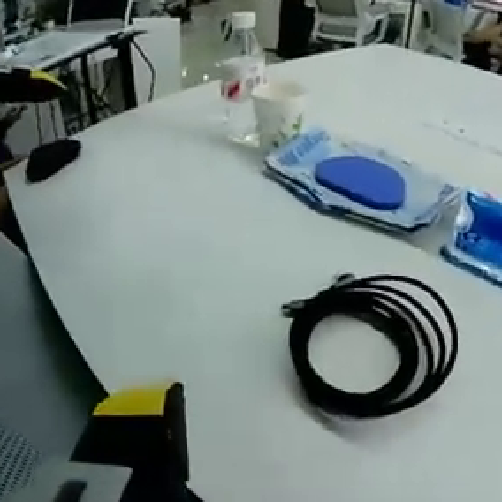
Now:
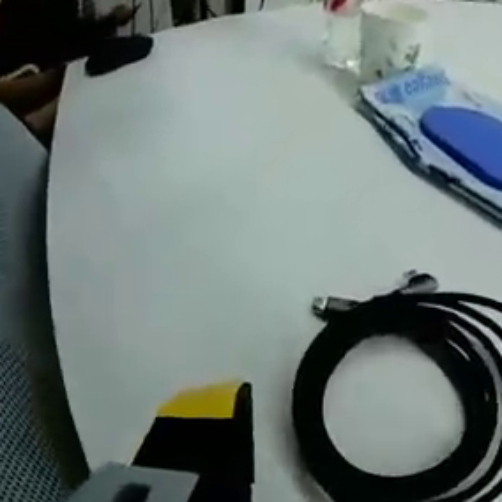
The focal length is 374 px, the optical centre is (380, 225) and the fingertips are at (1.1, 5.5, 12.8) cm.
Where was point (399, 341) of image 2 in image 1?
[341, 316]
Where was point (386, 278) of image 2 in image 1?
[322, 281]
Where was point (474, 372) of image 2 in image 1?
[396, 322]
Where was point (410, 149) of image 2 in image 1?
[313, 196]
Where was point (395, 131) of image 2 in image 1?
[298, 186]
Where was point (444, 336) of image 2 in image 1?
[371, 306]
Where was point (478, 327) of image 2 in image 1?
[391, 296]
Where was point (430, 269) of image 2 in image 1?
[348, 270]
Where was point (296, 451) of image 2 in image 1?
[302, 393]
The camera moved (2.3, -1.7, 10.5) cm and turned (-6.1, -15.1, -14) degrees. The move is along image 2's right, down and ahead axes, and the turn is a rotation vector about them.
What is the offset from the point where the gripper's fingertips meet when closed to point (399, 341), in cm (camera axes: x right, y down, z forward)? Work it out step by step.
In image 1: (341, 316)
Lens distortion: small
Without the rotation = (341, 316) rotated by (6.1, 15.1, 14) degrees = (423, 275)
Disparity in y = 275 - 341 = -66 px
Pixels from centre = 275 - 225 = 50 px
Depth = (focal length · move down - pixels from centre · move ahead) / disparity = (374 · (-1.7) - 50 · 10.5) / (-66) = (-635.8 - 525) / (-66) = -1160.8 / (-66) = 17.6 cm
Right of the camera = (x - centre x) · depth / focal length = (399 - 380) · 17.6 / 374 = 0.9 cm
Down from the camera = (y - centre y) · depth / focal length = (341 - 225) · 17.6 / 374 = 5.5 cm
Offset = (right, down, depth) - fingertips = (0.9, 5.5, 17.6) - (1.1, 5.5, 12.8) = (-0.2, 0.0, 4.8) cm
Between the fingers? no
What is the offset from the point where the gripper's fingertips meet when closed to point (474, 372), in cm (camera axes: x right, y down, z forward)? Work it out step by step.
In image 1: (396, 322)
Lens distortion: too large to triangulate
Depth ≈ 16.1 cm
Right of the camera ≈ 4.4 cm
Down from the camera ≈ 6.8 cm
Offset = (right, down, depth) - fingertips = (4.4, 6.8, 16.1) - (1.1, 5.5, 12.8) = (3.3, 1.3, 3.3) cm
Between the fingers? no
